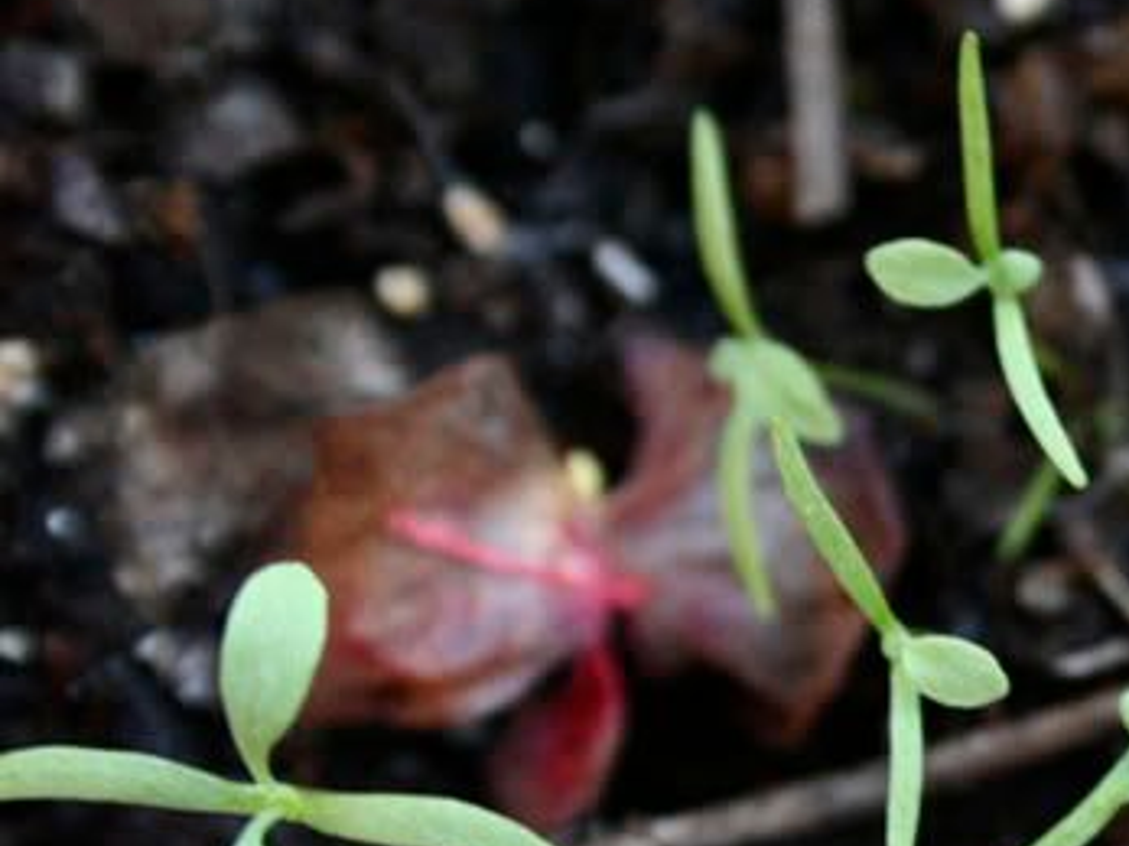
Measured across, the curled dry leaf @ column 561, row 571 comes to 3 cm.
The object referred to as the small sprout @ column 984, row 274 is roughly 2 cm long.
Of the small sprout @ column 984, row 274 and the curled dry leaf @ column 561, row 571, the camera is closer to the small sprout.
